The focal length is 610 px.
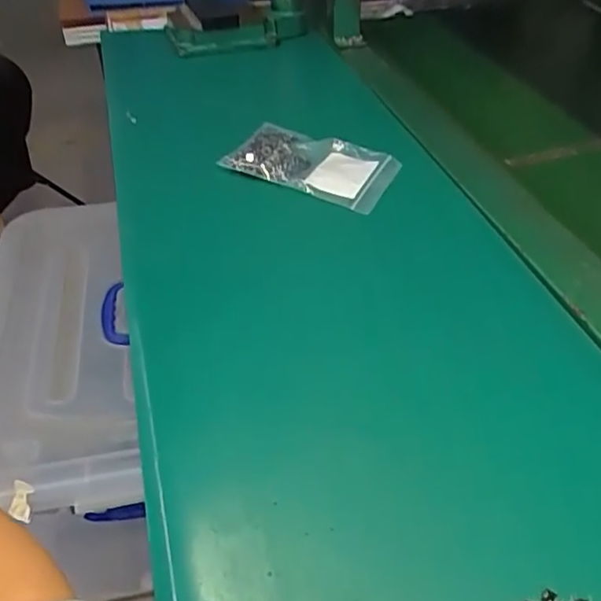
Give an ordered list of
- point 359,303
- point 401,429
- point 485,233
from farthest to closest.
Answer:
point 401,429 → point 359,303 → point 485,233

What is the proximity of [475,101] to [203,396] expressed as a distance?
653 mm

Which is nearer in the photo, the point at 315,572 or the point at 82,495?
the point at 82,495

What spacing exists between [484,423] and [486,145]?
579 millimetres

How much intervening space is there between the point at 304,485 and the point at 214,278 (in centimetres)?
34.8

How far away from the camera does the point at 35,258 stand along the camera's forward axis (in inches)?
43.96

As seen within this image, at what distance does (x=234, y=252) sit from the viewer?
2.331ft

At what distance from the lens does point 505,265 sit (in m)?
0.560

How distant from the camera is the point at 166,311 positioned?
0.828 m

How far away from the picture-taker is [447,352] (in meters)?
0.711

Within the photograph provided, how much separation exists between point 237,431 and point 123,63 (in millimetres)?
573

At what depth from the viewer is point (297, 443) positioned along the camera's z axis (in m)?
0.866

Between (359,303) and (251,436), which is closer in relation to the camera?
(359,303)

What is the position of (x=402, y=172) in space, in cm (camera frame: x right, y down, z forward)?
(9.7, -12.2, 58.3)

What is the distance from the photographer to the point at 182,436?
887mm

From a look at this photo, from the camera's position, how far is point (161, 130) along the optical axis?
0.849 m

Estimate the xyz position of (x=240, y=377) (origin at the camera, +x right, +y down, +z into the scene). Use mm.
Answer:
(-82, 104, 829)

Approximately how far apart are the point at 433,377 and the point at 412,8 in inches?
28.02

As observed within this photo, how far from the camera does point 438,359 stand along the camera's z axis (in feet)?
2.350

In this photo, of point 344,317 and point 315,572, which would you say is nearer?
point 344,317

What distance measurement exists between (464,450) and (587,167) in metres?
0.370

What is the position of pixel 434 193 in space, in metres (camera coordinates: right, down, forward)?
(0.122, -0.097, 0.555)

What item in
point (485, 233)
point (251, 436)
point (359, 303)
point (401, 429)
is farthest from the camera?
point (251, 436)
